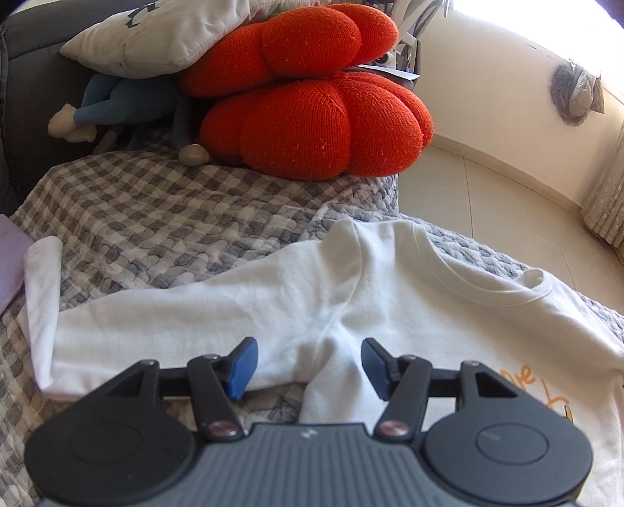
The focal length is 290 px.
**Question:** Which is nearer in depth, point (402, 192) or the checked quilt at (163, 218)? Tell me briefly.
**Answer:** It looks like the checked quilt at (163, 218) is nearer.

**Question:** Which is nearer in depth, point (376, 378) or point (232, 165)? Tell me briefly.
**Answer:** It looks like point (376, 378) is nearer.

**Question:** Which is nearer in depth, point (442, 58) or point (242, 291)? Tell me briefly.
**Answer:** It looks like point (242, 291) is nearer.

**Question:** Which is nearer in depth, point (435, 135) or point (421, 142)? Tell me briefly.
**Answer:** It looks like point (421, 142) is nearer.

